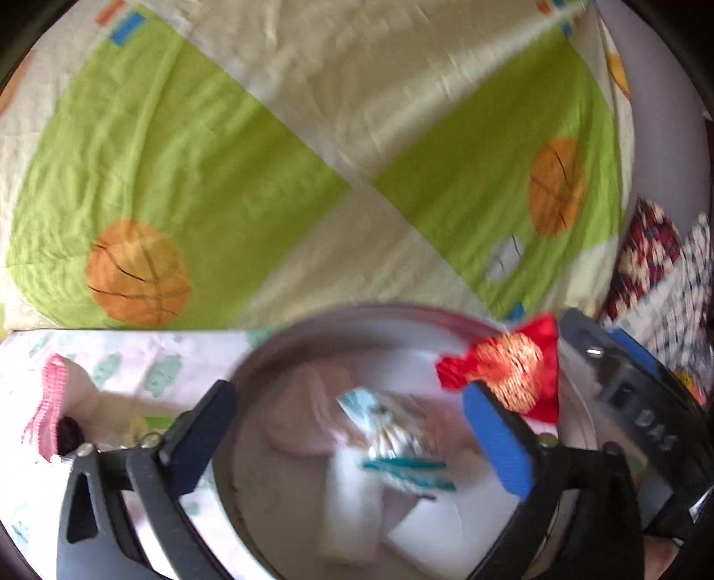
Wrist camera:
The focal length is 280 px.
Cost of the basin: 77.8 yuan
Which has more distance from the camera: the spot at column 323, row 124 or the spot at column 484, row 155? Reply in plain English.
The spot at column 484, row 155.
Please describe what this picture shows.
A black gripper with blue pads holds a shiny red wrapped item over a round basin containing several items, with a green and cream basketball-print fabric behind it.
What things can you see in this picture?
A round basin with several items in it, a red wrapped item, a black and blue gripper, a printed white cloth, a pink and white item, and a green and cream fabric with basketballs on it.
I need to know: is the round grey basin at column 267, row 352 nearer the camera than the spot at column 346, row 292 is? Reply YES or NO.
YES.
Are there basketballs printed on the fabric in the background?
Yes, the fabric has orange basketballs printed on it.
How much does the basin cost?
77.8 yuan
the spot at column 479, row 374 or the spot at column 289, row 232 nearer to camera
Reply in plain English.
The spot at column 479, row 374 is closer to the camera.
